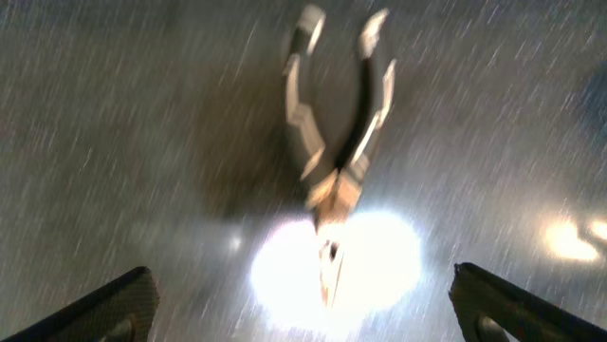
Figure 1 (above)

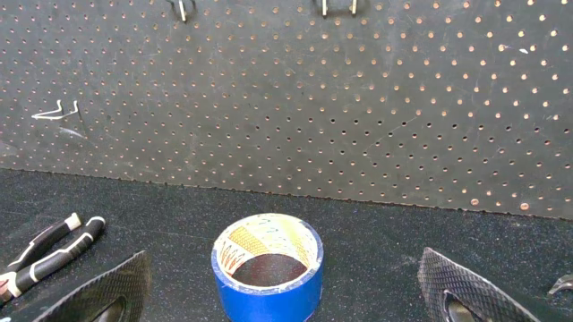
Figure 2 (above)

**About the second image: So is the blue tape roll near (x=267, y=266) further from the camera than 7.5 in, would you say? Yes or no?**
Yes.

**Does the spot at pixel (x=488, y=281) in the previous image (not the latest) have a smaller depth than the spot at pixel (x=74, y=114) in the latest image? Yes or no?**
Yes.

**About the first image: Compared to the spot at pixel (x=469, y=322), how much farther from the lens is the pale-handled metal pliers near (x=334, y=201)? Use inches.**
3.3

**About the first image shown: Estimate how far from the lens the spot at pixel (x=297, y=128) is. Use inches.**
6.3

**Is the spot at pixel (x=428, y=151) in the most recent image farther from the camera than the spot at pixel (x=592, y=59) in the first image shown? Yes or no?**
Yes.

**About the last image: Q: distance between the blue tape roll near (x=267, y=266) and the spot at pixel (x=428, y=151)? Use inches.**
8.6

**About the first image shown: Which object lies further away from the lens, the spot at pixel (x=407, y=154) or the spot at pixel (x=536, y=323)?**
spot at pixel (x=407, y=154)

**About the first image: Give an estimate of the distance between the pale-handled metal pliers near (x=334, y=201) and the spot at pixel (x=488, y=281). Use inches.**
3.7

